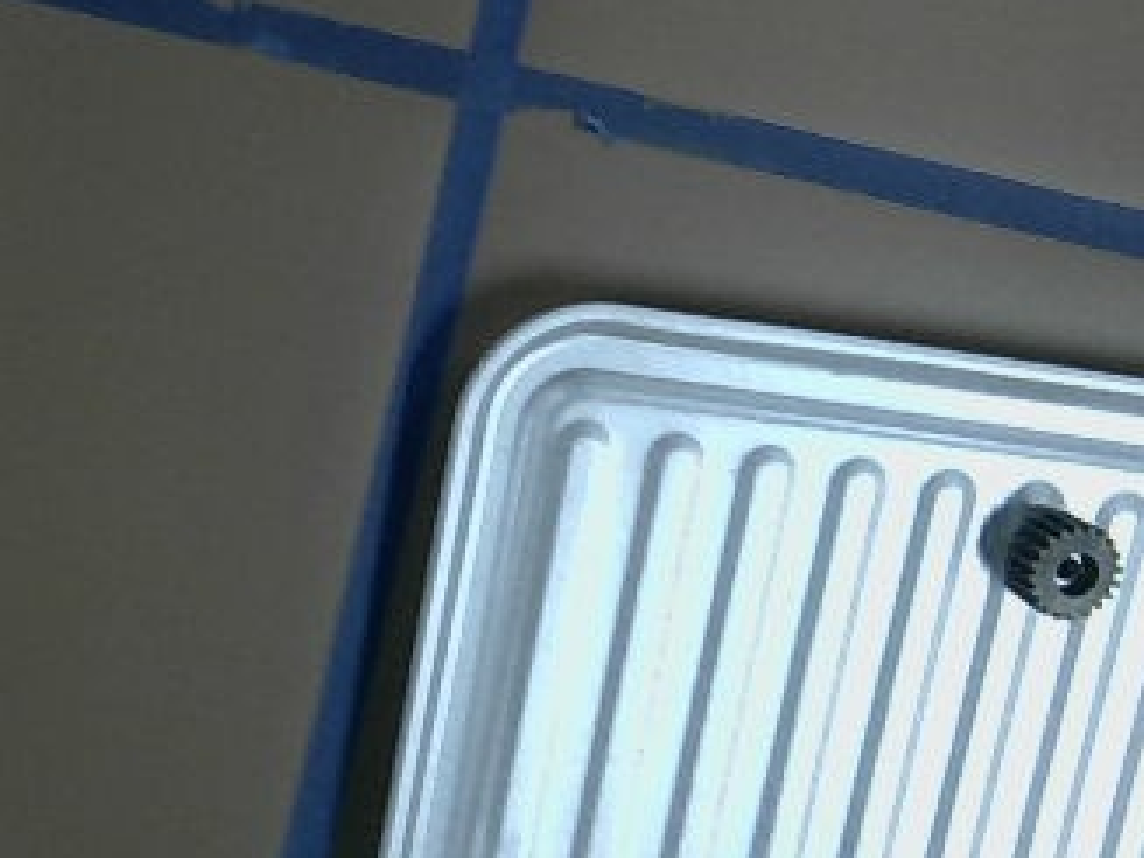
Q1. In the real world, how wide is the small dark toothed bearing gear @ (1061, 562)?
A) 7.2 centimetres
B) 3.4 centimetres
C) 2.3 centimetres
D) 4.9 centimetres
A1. C) 2.3 centimetres

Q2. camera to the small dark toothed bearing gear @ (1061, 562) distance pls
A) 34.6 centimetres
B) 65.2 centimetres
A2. A) 34.6 centimetres

